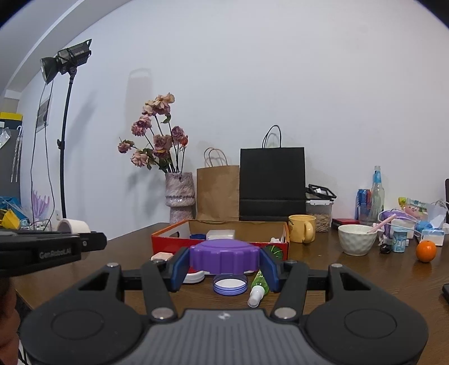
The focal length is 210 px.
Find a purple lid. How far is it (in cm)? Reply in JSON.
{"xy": [224, 256], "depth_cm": 11.9}
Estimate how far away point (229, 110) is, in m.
0.891
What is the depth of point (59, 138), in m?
1.289
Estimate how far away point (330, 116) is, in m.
0.767
